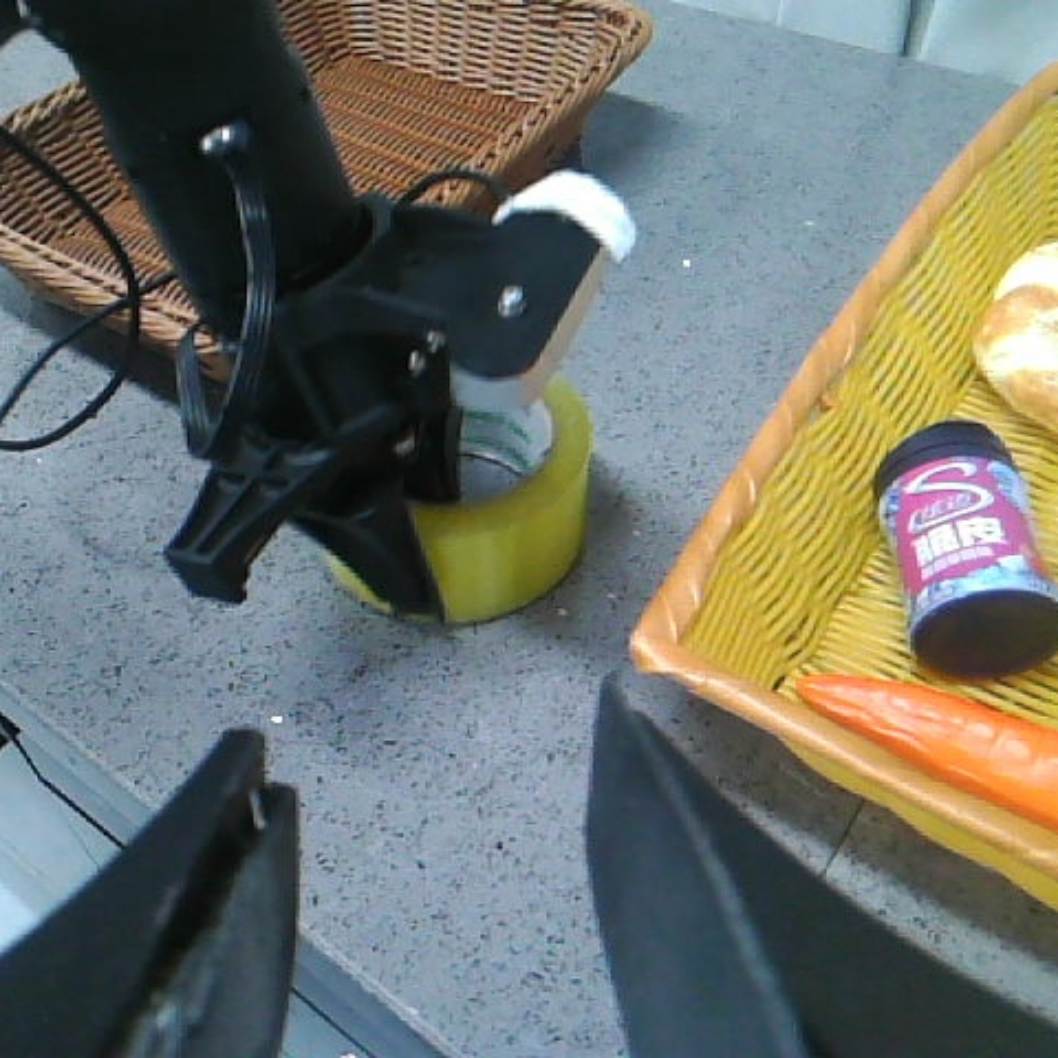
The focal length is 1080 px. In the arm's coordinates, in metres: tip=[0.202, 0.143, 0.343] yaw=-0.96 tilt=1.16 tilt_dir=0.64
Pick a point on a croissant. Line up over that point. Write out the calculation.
Croissant: pixel (1050, 342)
Where the gripper would land: below the image
Offset right in the image ≈ 0.231 m
Offset up in the image ≈ 0.285 m
Image right, in the arm's axes = (cos(yaw), sin(yaw)) = (cos(-0.96), sin(-0.96)) = (0.574, -0.819)
Image up, in the arm's axes = (-sin(yaw), cos(yaw)) = (0.819, 0.574)
Move = offset right × image right + offset up × image up = 0.231 × (0.574, -0.819) + 0.285 × (0.819, 0.574) = (0.366, -0.026) m
New position = tip + move = (0.202, 0.143) + (0.366, -0.026) = (0.568, 0.117) m
Length of the move = √(0.366² + (-0.026)²) = 0.367 m
Lined up before moving (within 0.02 m)? 0.367 ≥ 0.02, so no
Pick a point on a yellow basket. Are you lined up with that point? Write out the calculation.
Yellow basket: pixel (781, 589)
Where the gripper would land: below the image
Offset right in the image ≈ 0.107 m
Offset up in the image ≈ 0.183 m
Image right, in the arm's axes = (cos(yaw), sin(yaw)) = (cos(-0.96), sin(-0.96)) = (0.574, -0.819)
Image up, in the arm's axes = (-sin(yaw), cos(yaw)) = (0.819, 0.574)
Move = offset right × image right + offset up × image up = 0.107 × (0.574, -0.819) + 0.183 × (0.819, 0.574) = (0.211, 0.017) m
New position = tip + move = (0.202, 0.143) + (0.211, 0.017) = (0.413, 0.160) m
Length of the move = √(0.211² + 0.017²) = 0.212 m
Lined up (within 0.02 m)? 0.212 ≥ 0.02, so no
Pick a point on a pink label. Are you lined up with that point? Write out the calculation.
Pink label: pixel (957, 512)
Where the gripper would land: below the image
Offset right in the image ≈ 0.164 m
Offset up in the image ≈ 0.195 m
Image right, in the arm's axes = (cos(yaw), sin(yaw)) = (cos(-0.96), sin(-0.96)) = (0.574, -0.819)
Image up, in the arm's axes = (-sin(yaw), cos(yaw)) = (0.819, 0.574)
Move = offset right × image right + offset up × image up = 0.164 × (0.574, -0.819) + 0.195 × (0.819, 0.574) = (0.254, -0.022) m
New position = tip + move = (0.202, 0.143) + (0.254, -0.022) = (0.456, 0.121) m
Length of the move = √(0.254² + (-0.022)²) = 0.255 m
Lined up (within 0.02 m)? 0.255 ≥ 0.02, so no
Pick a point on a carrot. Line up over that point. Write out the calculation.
Carrot: pixel (1054, 776)
Where the gripper would land: below the image
Offset right in the image ≈ 0.166 m
Offset up in the image ≈ 0.108 m
Image right, in the arm's axes = (cos(yaw), sin(yaw)) = (cos(-0.96), sin(-0.96)) = (0.574, -0.819)
Image up, in the arm's axes = (-sin(yaw), cos(yaw)) = (0.819, 0.574)
Move = offset right × image right + offset up × image up = 0.166 × (0.574, -0.819) + 0.108 × (0.819, 0.574) = (0.184, -0.074) m
New position = tip + move = (0.202, 0.143) + (0.184, -0.074) = (0.386, 0.069) m
Length of the move = √(0.184² + (-0.074)²) = 0.198 m
Lined up before moving (within 0.02 m)? 0.198 ≥ 0.02, so no
